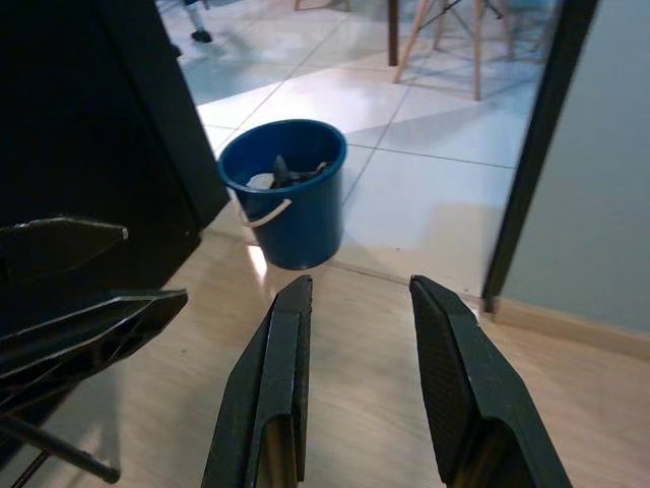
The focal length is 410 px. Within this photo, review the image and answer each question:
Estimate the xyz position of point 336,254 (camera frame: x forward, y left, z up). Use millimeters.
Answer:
(1055, -31, -38)

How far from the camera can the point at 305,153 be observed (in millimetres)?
1035

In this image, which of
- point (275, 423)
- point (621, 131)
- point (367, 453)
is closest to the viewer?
point (275, 423)

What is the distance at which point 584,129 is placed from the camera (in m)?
0.558

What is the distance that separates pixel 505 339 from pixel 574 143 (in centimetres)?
44.1

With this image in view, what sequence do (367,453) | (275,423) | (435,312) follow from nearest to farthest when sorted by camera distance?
(275,423) → (435,312) → (367,453)

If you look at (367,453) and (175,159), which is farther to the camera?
(175,159)

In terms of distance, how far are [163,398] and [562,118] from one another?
2.889ft

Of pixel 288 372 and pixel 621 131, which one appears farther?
pixel 621 131

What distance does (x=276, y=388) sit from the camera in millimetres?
69

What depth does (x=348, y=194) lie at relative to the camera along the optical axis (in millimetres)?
1195

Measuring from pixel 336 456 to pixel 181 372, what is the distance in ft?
1.246

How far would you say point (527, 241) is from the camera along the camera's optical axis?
0.731m

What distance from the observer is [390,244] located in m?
1.055

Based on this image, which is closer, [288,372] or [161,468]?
[288,372]

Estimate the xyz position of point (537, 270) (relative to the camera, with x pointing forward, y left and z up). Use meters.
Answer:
(0.768, -0.396, -0.058)

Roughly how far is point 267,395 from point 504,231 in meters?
0.755

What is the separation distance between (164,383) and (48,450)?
24.3cm

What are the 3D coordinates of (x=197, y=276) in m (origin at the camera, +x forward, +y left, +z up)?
(1.066, 0.326, -0.093)

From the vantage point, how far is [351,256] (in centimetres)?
104.5

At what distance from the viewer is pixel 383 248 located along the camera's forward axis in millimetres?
1051

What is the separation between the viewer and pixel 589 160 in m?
0.584

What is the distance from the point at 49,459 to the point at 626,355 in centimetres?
115.8
